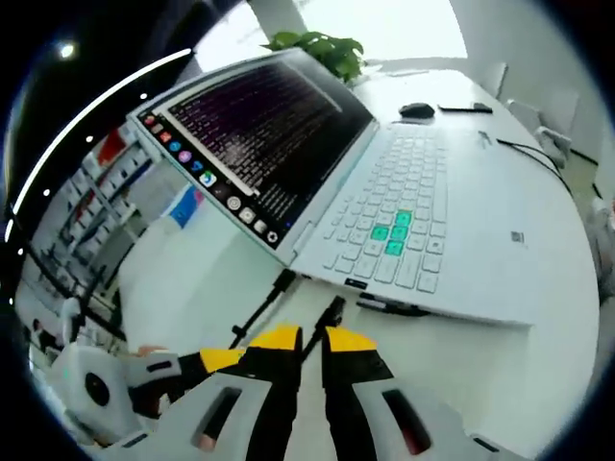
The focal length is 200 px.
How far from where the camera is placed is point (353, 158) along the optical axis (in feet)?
0.940

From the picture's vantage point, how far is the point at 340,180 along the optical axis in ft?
0.855

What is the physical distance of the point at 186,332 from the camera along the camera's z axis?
0.211 metres

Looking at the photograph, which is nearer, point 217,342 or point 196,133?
point 196,133

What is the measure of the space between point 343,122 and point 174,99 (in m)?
0.253

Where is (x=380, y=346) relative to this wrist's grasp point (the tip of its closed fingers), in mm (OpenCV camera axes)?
(42, 35, 9)

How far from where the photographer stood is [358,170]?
10.87 inches

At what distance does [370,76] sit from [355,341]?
167.4 cm

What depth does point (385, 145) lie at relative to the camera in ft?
0.990

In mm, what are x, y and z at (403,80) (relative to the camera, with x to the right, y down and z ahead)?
(544, -917, 886)

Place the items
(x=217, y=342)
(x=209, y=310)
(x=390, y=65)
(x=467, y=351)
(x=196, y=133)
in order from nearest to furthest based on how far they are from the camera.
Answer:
1. (x=467, y=351)
2. (x=196, y=133)
3. (x=217, y=342)
4. (x=209, y=310)
5. (x=390, y=65)

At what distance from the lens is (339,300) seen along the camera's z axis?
0.569 ft

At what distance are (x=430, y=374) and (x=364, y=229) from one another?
0.147 metres

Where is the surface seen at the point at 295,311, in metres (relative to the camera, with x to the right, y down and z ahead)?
(-0.017, 0.078, 0.187)

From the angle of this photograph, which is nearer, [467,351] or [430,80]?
[467,351]

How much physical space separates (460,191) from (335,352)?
0.211 metres

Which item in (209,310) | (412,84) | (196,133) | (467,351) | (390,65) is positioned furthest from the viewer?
(390,65)

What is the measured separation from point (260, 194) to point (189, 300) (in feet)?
0.667

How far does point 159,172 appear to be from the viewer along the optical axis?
0.696 meters

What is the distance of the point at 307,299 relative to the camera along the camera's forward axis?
0.632 ft

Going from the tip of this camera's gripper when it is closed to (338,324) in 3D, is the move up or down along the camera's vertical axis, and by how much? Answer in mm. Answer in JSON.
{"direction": "down", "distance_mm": 24}

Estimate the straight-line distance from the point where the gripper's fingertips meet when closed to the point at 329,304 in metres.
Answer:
0.054

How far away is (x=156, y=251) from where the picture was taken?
1.481 feet

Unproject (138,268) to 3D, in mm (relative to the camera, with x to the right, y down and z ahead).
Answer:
(-524, 110, 440)

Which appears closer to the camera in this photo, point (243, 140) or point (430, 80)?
point (243, 140)

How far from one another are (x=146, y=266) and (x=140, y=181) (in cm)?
48.9

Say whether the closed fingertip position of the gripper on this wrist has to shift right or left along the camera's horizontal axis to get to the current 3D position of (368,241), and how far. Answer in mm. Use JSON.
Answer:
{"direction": "right", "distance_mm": 41}
